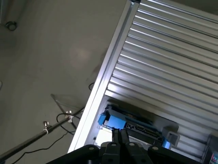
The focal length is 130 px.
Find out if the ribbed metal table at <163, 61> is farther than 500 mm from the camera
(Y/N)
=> N
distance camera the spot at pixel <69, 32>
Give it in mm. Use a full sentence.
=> The depth of the spot at pixel <69, 32> is 1305 mm.
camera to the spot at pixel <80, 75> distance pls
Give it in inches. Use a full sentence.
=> The spot at pixel <80, 75> is at a depth of 49.8 in.
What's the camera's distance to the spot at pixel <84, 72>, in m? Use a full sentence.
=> The spot at pixel <84, 72> is at a depth of 1.264 m.
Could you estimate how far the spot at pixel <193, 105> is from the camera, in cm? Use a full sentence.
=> Along the camera's viewing axis, the spot at pixel <193, 105> is 36.1 cm out.
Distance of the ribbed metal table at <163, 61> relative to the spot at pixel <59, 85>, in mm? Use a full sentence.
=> In the real scene, the spot at pixel <59, 85> and the ribbed metal table at <163, 61> are separated by 1098 mm, point to point.
